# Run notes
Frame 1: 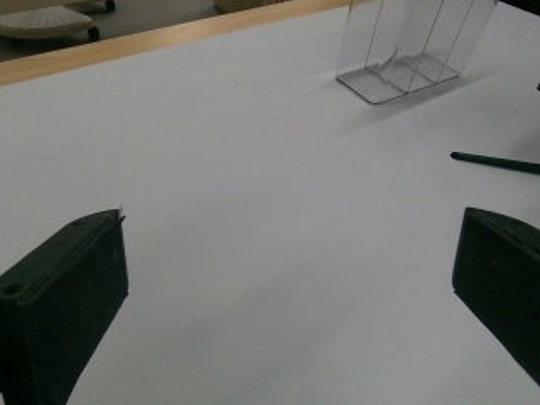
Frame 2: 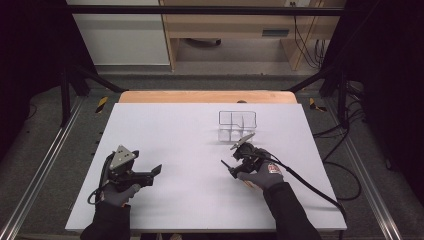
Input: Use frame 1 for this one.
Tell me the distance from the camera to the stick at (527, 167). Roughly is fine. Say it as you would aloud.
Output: Twenty-nine centimetres
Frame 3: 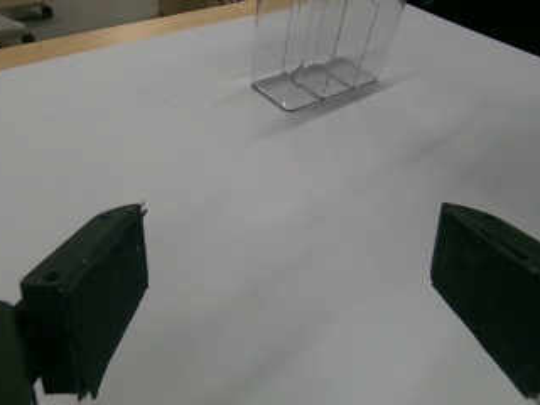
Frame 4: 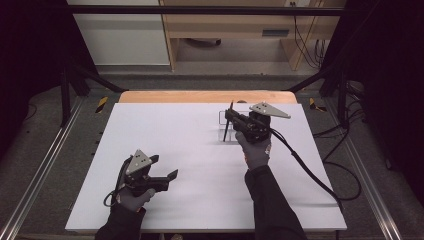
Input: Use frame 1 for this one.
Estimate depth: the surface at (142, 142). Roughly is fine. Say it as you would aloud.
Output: Twenty-nine centimetres
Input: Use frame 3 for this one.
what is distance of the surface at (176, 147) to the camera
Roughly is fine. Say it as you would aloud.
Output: Twenty-eight centimetres
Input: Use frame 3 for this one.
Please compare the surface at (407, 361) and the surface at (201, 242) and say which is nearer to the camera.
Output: The surface at (407, 361)
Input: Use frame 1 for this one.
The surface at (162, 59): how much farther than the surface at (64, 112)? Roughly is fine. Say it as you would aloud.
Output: Seven centimetres
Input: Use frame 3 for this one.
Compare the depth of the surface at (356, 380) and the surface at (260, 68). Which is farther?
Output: The surface at (260, 68)
